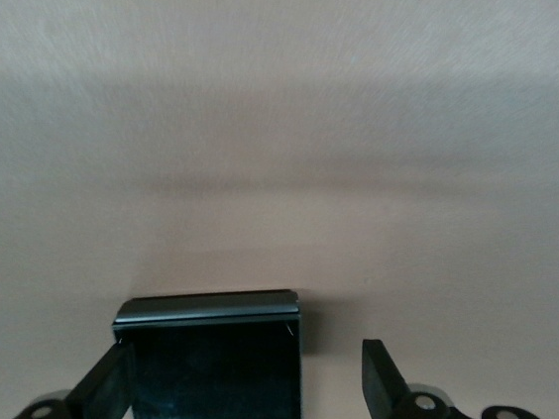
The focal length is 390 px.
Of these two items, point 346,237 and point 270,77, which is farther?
point 346,237

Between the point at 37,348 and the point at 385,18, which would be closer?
the point at 385,18

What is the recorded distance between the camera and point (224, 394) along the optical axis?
15.4 cm

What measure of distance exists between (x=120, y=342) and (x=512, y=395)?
0.178 meters

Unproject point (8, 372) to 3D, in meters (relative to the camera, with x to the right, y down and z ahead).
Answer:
(-0.117, 0.071, 0.164)

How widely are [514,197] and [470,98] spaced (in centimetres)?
4.4

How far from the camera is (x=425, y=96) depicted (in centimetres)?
13.8

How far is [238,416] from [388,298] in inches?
3.10

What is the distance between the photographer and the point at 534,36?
0.133 meters

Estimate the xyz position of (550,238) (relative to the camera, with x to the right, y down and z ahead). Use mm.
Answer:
(111, 12, 157)

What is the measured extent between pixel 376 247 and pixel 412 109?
0.179 feet

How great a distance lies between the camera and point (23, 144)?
0.443 ft

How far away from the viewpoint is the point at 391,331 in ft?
0.550

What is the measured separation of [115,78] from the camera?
13.0 centimetres

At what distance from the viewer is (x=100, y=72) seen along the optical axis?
0.129 meters

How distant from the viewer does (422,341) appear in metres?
0.170

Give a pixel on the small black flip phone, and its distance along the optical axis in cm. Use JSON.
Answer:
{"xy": [212, 358], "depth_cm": 14.9}
